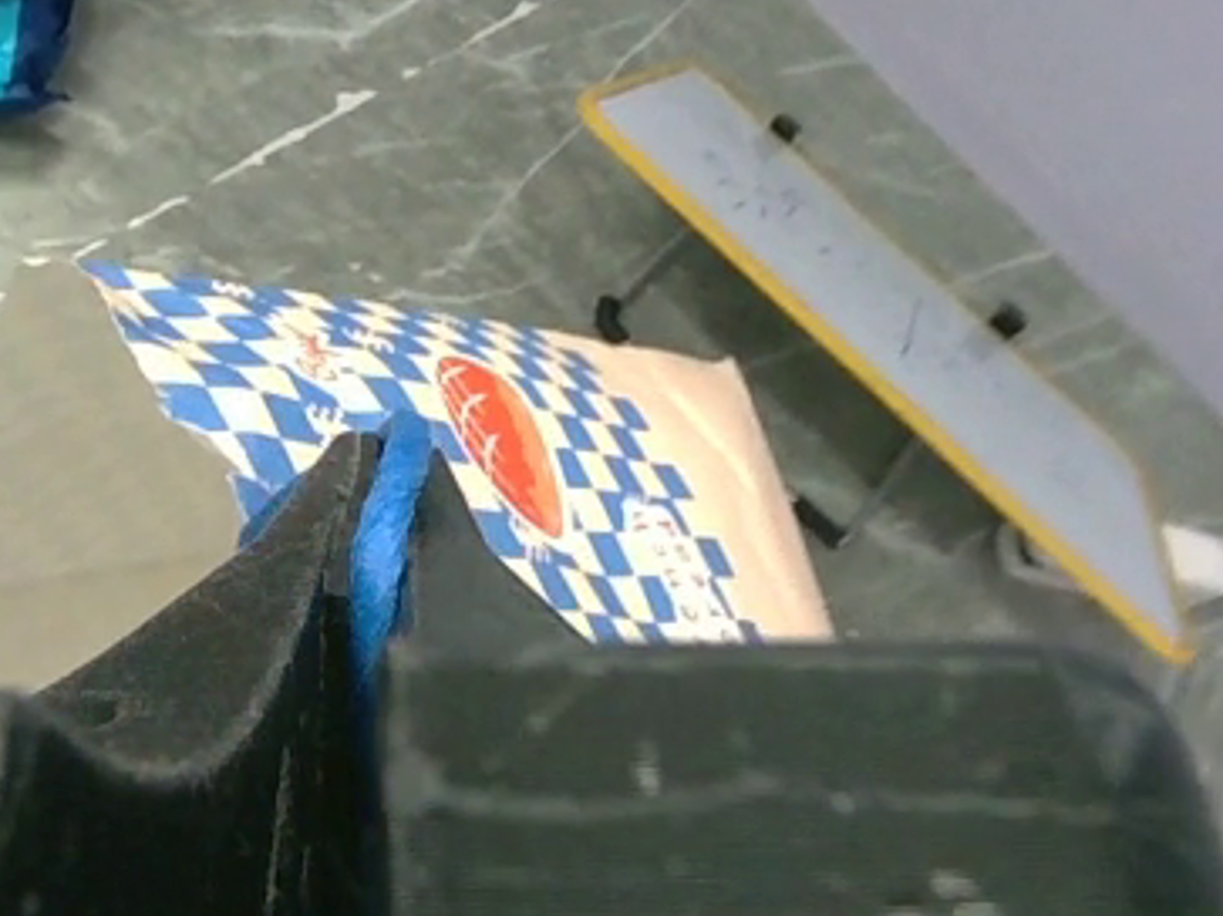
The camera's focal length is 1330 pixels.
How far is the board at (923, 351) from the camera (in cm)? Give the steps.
Real span ~ 29.7 cm
Opposite edges: (629, 77), (1178, 589)
Apparent span = sqrt((1178 - 629)**2 + (589 - 77)**2) = 751 px
Distance from the camera = focal length * real span / apparent span = 1330 * 29.7 / 751 = 52.6 cm
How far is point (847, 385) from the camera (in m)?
0.642
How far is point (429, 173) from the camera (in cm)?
62.9
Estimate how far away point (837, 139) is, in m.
0.718
